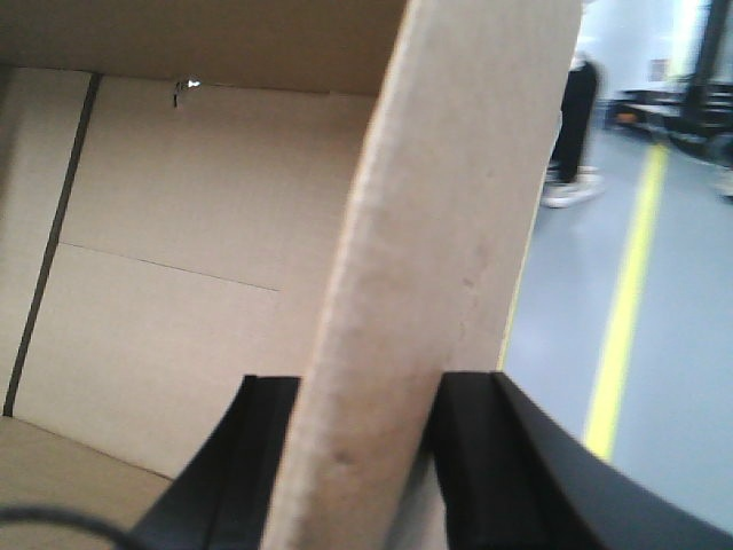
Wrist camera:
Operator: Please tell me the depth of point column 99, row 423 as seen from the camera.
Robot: Somewhere near 376 mm.
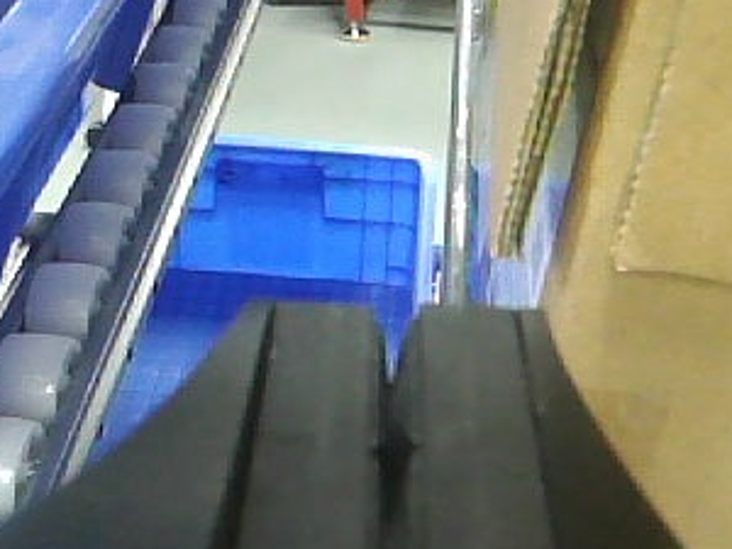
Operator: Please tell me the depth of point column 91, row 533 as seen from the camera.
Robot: Somewhere near 76 mm.
